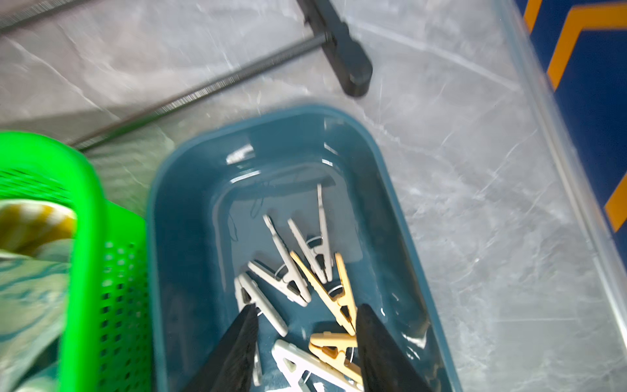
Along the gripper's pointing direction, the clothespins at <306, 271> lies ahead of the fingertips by 76 mm.
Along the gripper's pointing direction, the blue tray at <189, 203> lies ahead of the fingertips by 96 mm.
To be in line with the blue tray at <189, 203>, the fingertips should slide 99 mm to the left.
